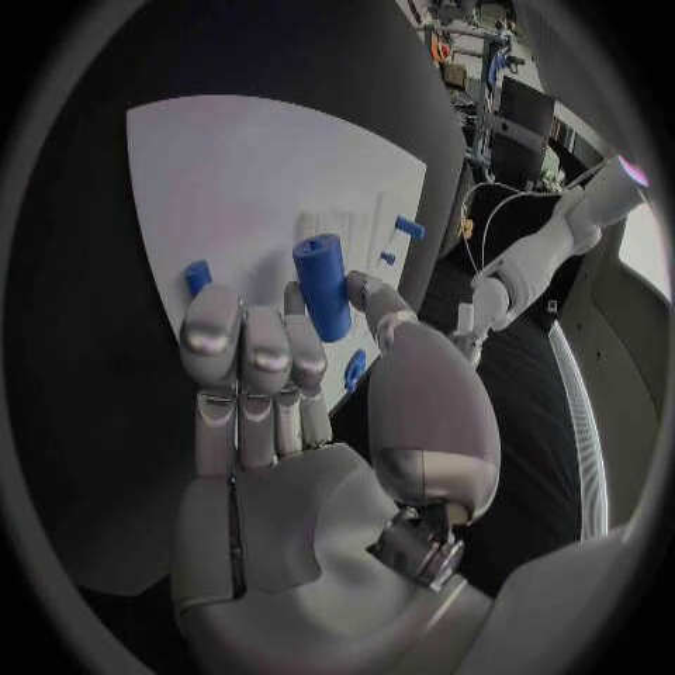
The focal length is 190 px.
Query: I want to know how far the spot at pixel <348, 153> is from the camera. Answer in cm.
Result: ~14.4 cm
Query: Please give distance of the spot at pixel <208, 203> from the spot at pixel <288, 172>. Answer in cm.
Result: ~6.0 cm
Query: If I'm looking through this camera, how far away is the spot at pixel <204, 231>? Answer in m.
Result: ~0.092 m
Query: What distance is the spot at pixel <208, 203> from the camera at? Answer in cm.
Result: ~8.6 cm
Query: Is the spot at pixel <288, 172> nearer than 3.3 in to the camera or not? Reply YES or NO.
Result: NO
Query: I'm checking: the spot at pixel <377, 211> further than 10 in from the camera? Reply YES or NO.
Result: NO
